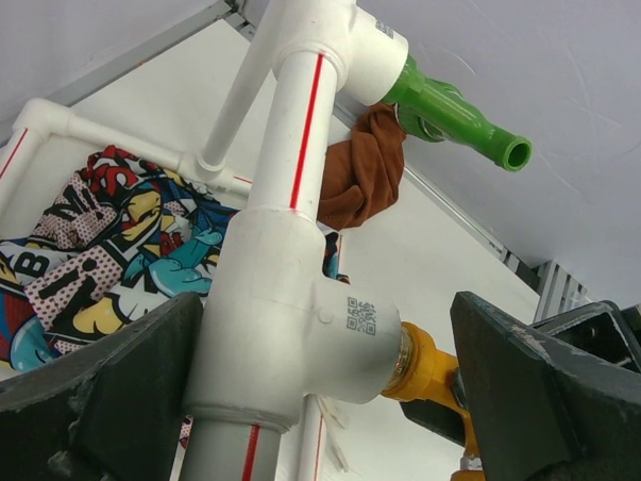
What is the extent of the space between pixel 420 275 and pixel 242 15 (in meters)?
0.525

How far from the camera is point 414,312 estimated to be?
2.125 ft

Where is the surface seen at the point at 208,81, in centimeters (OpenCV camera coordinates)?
(-15.9, -22.7, 65.9)

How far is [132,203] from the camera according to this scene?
48.1 centimetres

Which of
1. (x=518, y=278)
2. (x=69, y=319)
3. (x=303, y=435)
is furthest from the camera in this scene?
(x=518, y=278)

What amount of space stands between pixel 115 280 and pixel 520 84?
58.7 centimetres

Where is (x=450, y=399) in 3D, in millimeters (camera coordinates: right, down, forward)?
(47, 58, 165)

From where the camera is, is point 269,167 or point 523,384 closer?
point 523,384

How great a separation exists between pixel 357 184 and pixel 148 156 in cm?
28.3

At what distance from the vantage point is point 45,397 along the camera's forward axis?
7.1 cm

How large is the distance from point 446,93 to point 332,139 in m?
0.479

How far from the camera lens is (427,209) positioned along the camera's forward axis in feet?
2.443

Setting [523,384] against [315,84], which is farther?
[315,84]

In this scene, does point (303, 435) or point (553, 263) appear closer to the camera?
point (303, 435)

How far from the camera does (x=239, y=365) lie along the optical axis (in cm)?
11.8

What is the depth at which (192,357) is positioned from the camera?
0.435ft

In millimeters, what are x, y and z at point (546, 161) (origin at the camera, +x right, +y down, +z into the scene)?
(352, -123, 704)

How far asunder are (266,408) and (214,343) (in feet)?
0.071

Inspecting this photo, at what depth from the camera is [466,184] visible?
0.808 m

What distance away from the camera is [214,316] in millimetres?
127

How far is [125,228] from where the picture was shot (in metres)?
0.470

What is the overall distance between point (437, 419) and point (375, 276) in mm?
463

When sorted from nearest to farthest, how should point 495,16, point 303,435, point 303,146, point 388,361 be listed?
point 388,361, point 303,146, point 303,435, point 495,16
